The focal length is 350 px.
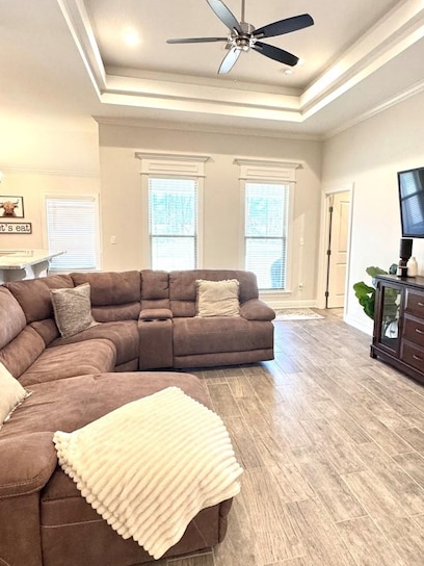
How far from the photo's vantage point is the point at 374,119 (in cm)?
450

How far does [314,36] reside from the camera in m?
3.51

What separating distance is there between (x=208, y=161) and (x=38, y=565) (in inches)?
207

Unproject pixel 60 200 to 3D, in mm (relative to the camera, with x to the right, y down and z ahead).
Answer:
(-3053, -1714, 7390)

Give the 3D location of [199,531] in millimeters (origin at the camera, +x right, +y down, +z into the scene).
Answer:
(-46, 1060, 1546)

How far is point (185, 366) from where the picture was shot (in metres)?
3.61

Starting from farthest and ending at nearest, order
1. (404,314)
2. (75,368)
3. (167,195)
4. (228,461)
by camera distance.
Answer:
(167,195) → (404,314) → (75,368) → (228,461)

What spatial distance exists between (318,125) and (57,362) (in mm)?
4898

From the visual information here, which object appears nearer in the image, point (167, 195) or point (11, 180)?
point (167, 195)

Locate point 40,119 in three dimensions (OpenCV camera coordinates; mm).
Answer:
(-2742, -2660, 5809)

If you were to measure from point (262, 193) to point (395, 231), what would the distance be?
245cm

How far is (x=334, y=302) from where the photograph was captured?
628 centimetres

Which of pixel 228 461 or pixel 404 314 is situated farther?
pixel 404 314

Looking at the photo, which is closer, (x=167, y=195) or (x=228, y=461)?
(x=228, y=461)

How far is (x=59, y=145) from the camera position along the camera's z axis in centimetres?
710

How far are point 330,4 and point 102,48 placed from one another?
103 inches

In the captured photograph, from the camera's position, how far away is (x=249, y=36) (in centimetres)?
271

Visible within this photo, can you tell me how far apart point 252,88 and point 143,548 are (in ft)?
17.3

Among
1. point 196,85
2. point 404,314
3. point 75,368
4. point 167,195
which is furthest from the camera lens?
point 167,195

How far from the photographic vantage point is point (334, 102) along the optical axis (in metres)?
4.29

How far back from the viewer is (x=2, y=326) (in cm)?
258

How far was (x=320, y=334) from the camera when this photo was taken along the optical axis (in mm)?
4784

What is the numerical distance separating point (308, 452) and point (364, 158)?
161 inches
